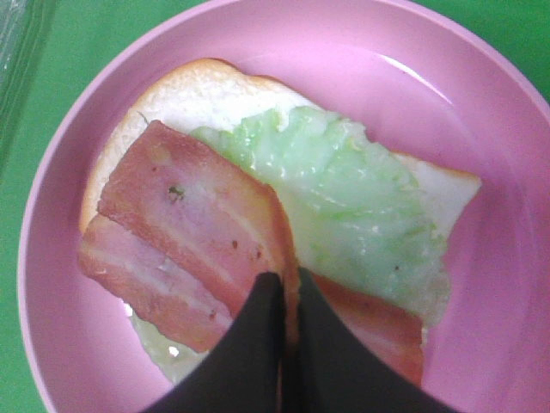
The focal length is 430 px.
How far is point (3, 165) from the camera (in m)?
0.208
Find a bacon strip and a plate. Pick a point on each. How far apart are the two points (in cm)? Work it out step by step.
Bacon strip: pixel (161, 292), depth ~ 15.9 cm
Plate: pixel (434, 95), depth ~ 17.2 cm
Difference across the image ~ 12.9 cm
Depth difference = 17.2 - 15.9 = 1.3 cm
Distance = sqrt(difference across the image**2 + depth difference**2) = sqrt(12.9**2 + 1.3**2) = 13.0 cm
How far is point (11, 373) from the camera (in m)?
0.198
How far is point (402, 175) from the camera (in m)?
0.156
